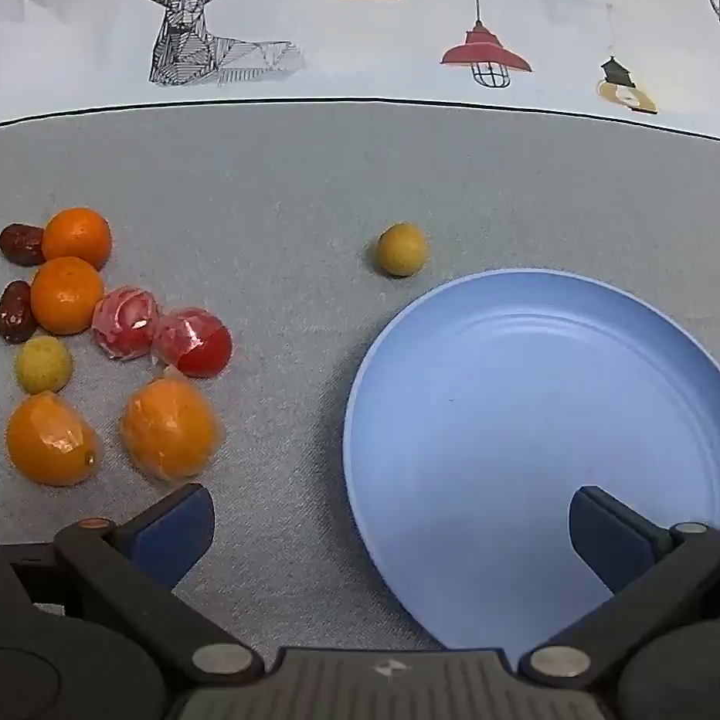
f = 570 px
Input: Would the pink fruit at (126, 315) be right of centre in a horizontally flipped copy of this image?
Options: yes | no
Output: yes
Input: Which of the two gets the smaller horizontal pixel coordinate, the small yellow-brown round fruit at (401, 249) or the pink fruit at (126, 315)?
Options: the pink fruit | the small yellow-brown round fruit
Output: the pink fruit
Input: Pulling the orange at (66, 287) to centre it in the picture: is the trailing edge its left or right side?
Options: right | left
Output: left
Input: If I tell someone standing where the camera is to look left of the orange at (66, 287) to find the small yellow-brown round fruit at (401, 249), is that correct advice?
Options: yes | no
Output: no
